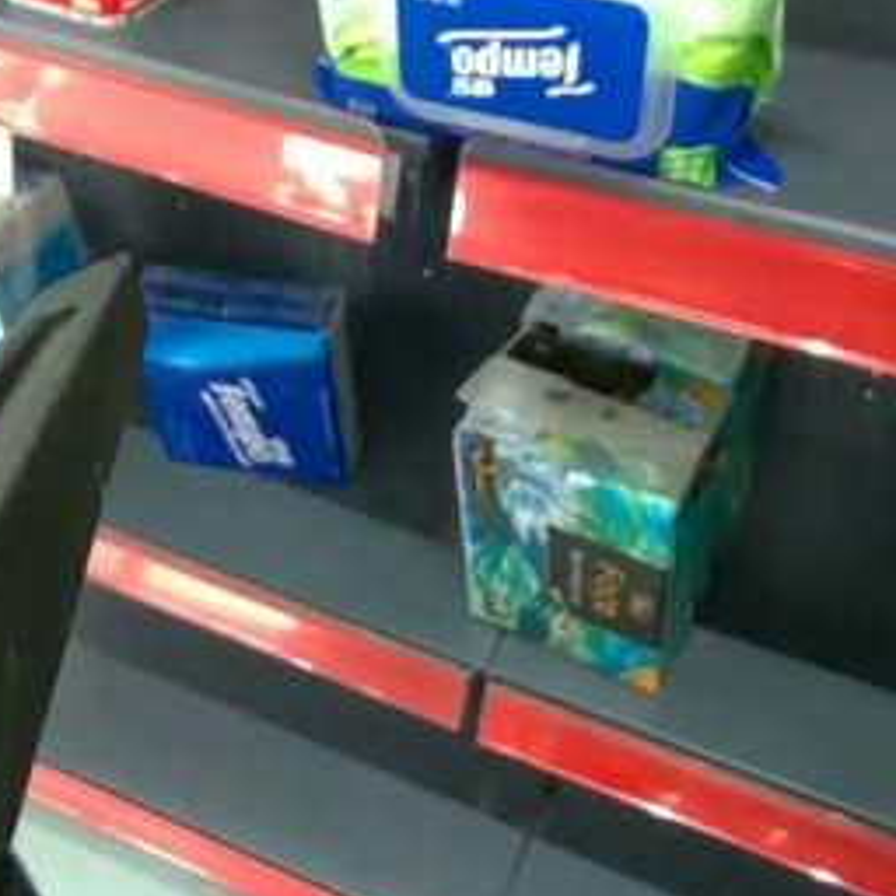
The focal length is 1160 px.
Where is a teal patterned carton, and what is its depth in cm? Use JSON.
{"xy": [596, 495], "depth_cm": 59.3}
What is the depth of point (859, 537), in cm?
78.1
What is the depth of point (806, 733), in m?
0.676
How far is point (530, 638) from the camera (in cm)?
70.7
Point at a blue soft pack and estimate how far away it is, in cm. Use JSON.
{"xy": [246, 372], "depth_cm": 72.8}
